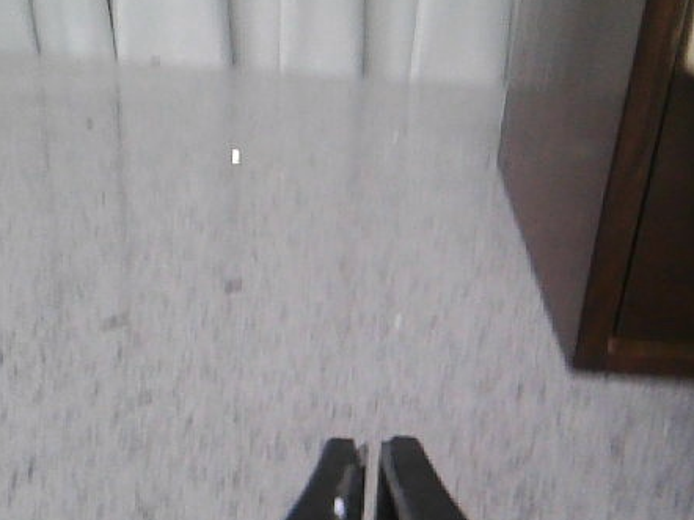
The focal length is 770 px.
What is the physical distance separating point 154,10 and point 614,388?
59.3cm

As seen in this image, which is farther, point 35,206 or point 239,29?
point 239,29

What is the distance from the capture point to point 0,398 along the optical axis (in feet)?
0.845

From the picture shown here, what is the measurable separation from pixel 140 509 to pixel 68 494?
0.022m

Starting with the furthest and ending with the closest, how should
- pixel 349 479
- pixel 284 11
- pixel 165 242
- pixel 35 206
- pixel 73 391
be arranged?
1. pixel 284 11
2. pixel 35 206
3. pixel 165 242
4. pixel 73 391
5. pixel 349 479

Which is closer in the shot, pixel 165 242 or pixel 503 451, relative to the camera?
pixel 503 451

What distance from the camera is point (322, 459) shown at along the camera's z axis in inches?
4.04

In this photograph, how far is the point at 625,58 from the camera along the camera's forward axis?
236 mm

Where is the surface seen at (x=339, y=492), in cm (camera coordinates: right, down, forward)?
(-0.1, 2.8, 9.2)

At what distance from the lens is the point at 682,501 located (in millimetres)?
222

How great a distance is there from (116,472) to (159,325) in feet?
0.273

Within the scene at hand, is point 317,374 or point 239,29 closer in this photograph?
point 317,374

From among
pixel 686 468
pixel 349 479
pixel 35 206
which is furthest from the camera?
pixel 35 206

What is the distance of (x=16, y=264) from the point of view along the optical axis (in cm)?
34.5

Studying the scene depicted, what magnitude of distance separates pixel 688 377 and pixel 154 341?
19.5 centimetres

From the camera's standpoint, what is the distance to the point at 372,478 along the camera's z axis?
21.9 cm

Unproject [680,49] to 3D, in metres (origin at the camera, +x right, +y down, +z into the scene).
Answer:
(0.098, -0.062, 0.227)

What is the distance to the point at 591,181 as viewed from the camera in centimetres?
26.6

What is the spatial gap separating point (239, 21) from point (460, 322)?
1.683 ft

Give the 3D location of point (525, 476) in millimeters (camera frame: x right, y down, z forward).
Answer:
(53, 65, 229)

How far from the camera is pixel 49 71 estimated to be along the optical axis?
2.244ft

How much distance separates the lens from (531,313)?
32.1 centimetres

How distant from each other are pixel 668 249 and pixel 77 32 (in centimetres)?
63.6
